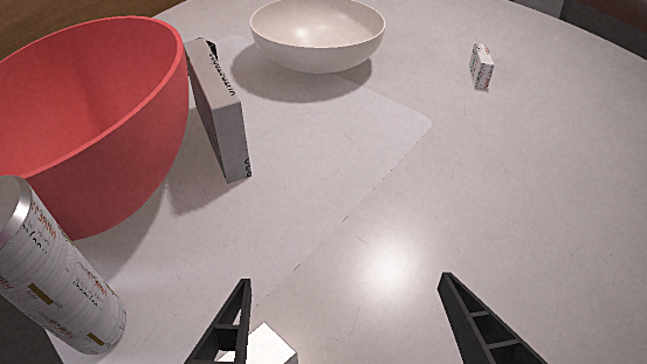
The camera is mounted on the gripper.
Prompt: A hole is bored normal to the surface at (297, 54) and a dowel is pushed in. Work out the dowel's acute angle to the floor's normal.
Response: 83°.

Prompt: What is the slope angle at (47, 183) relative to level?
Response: 89°.

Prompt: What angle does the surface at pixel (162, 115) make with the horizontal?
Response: 87°.

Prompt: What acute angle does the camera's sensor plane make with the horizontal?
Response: 42°.

